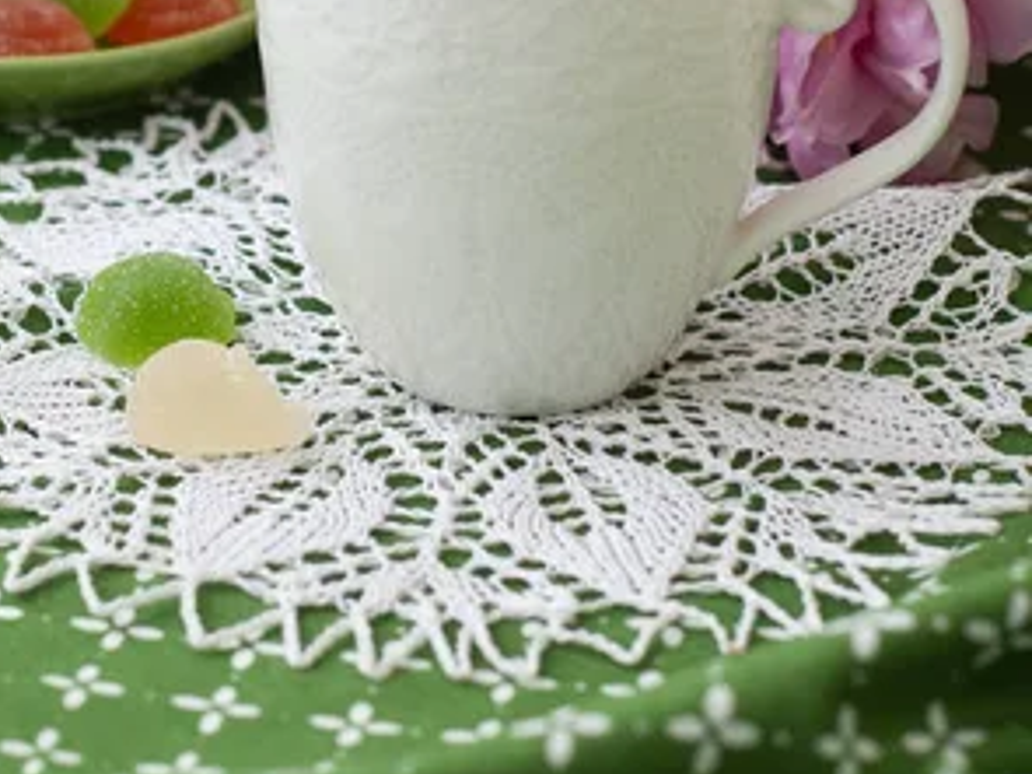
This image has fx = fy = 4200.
[INFO] approx. length of the jelly candy at column 211, row 404 (cm): 2.9
[INFO] length of the green jelly candy at column 152, row 306 (cm): 2.6
[INFO] point-to-point distance the green jelly candy at column 152, row 306–the jelly candy at column 211, row 404 (cm): 2.7
